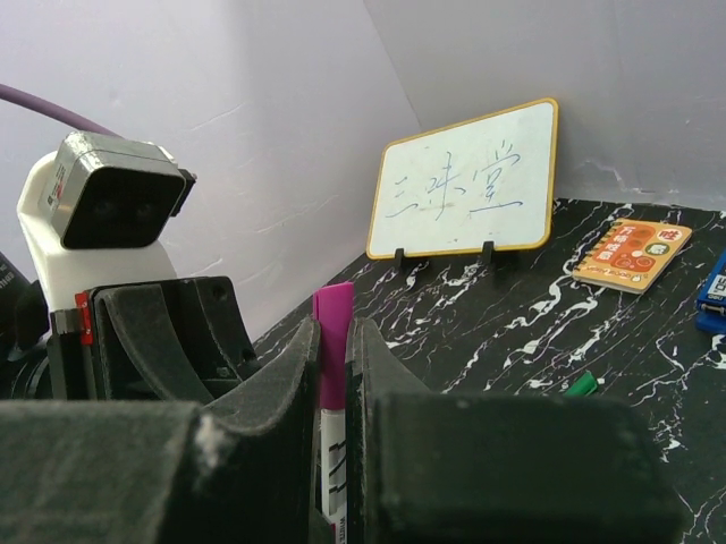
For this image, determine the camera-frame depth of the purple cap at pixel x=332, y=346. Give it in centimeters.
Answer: around 14.5 cm
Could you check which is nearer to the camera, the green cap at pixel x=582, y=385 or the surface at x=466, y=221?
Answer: the green cap at pixel x=582, y=385
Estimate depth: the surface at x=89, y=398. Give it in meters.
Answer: around 0.170 m
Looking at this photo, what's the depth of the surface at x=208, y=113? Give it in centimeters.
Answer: around 67.8 cm
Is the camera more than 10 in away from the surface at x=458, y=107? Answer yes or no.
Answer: yes
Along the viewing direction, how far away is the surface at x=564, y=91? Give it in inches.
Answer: around 22.4 in
